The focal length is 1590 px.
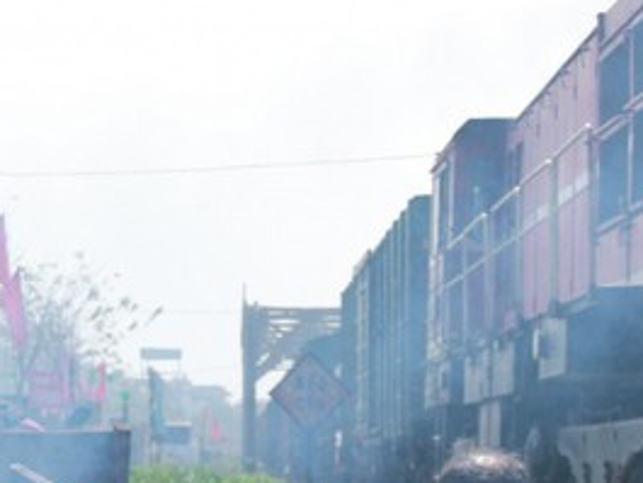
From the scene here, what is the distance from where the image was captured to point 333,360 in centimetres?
4005

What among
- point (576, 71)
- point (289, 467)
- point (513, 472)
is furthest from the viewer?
point (289, 467)

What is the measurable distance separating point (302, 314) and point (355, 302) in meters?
25.1

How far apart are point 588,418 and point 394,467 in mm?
13741

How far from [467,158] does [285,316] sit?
41.7 m

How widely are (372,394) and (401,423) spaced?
18.0 feet

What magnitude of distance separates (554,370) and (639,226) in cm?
194

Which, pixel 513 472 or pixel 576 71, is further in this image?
pixel 576 71

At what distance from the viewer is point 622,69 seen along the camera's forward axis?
12.7 metres

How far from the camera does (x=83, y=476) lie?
24.3ft

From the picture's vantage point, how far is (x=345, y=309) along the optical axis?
37.5 metres

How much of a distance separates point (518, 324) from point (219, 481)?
3699mm

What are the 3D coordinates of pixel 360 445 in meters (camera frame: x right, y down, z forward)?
(0.84, 4.40, 34.29)

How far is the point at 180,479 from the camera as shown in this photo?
1610 cm

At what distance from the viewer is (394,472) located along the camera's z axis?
27254mm

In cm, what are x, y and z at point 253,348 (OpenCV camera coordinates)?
(-248, 390, 5808)

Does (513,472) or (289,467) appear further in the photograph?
(289,467)

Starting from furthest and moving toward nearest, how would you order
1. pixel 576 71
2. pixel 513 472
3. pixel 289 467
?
1. pixel 289 467
2. pixel 576 71
3. pixel 513 472

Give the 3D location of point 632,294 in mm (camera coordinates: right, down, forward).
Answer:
(2323, 401, 11942)

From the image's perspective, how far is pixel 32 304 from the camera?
4369 cm

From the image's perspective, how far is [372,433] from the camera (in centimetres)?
3062

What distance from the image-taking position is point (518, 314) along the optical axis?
49.1 ft

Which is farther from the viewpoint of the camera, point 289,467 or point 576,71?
point 289,467
